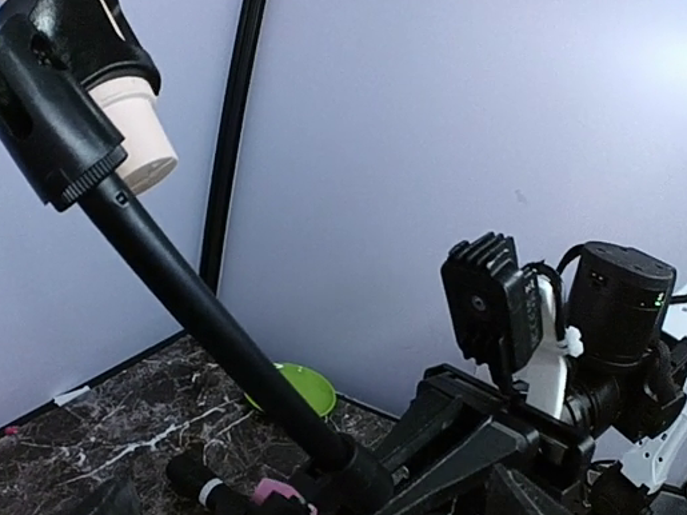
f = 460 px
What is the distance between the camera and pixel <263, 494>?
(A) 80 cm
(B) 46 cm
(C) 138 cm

(B)

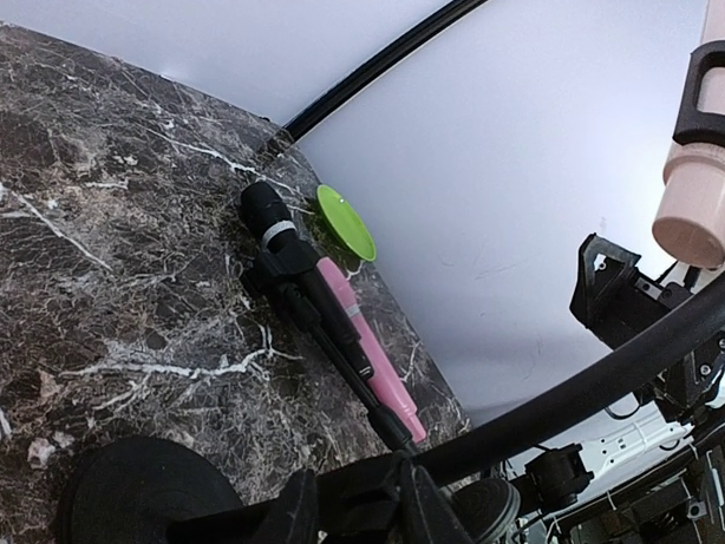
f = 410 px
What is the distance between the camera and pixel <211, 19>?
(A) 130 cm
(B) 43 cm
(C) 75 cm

(B)

